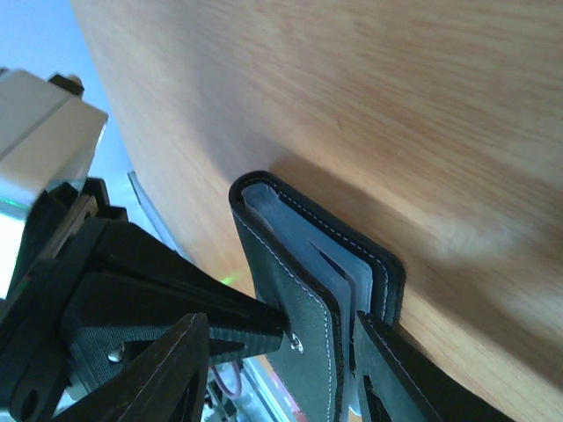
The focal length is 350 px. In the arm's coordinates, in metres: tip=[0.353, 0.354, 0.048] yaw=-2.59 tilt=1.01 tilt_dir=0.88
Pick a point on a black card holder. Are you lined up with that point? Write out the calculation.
Black card holder: pixel (318, 270)
Going straight down, the gripper lands at: (317, 309)
Gap right in the image: about -0.010 m
Gap up in the image: about 0.004 m
Image right, in the arm's axes = (cos(yaw), sin(yaw)) = (cos(-2.59), sin(-2.59)) = (-0.852, -0.524)
Image up, in the arm's axes = (-sin(yaw), cos(yaw)) = (0.524, -0.852)
Move = gap right * image right + gap up * image up = -0.010 * (-0.852, -0.524) + 0.004 * (0.524, -0.852) = (0.011, 0.002) m
Goal = tip + move = (0.353, 0.354) + (0.011, 0.002) = (0.364, 0.356) m
Distance to move = sqrt(0.011^2 + 0.002^2) = 0.011 m
Lined up (within 0.02 m)? 0.011 < 0.02, so yes
